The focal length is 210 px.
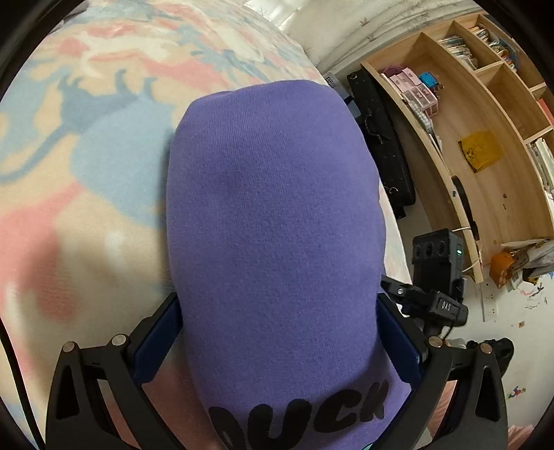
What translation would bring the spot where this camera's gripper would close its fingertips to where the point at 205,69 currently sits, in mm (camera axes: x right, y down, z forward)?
(-82, -229, 53)

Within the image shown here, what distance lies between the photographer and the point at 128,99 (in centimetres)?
10.8

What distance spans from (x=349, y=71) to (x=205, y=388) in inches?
54.22

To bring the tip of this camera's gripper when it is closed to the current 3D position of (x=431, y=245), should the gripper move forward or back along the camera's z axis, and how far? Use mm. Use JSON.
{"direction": "forward", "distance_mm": 80}

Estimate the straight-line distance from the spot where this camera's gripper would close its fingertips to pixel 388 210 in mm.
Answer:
475

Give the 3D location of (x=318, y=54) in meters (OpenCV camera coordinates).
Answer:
(0.214, -0.897, 0.759)

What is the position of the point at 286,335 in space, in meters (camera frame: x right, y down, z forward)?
(0.004, 0.041, 0.081)

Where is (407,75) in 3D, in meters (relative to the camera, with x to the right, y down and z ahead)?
(0.686, -0.833, 0.713)

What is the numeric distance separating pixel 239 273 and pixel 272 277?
0.014m

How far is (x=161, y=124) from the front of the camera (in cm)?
12.6

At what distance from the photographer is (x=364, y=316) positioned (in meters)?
0.089

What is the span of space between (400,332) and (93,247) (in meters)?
0.147

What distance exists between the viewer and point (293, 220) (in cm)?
9.2

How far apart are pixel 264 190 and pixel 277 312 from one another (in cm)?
5.4

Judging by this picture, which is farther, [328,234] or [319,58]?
[319,58]

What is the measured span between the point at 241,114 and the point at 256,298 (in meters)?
0.099

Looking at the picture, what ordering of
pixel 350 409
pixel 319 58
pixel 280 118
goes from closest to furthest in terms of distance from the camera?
pixel 350 409 → pixel 280 118 → pixel 319 58

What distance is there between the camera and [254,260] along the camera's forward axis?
0.089 metres

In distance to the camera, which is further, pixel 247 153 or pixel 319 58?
pixel 319 58

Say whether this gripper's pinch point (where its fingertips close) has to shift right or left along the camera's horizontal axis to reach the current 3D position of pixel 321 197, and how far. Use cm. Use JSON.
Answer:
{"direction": "right", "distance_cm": 2.2}

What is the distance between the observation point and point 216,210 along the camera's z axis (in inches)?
3.89

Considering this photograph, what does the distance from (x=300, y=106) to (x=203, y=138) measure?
0.196 feet

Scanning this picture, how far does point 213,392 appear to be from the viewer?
0.079 meters

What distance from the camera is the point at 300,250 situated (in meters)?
0.089

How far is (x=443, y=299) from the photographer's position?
129mm

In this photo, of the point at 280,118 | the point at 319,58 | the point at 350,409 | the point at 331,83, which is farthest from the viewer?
the point at 331,83

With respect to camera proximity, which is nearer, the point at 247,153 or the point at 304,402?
the point at 304,402
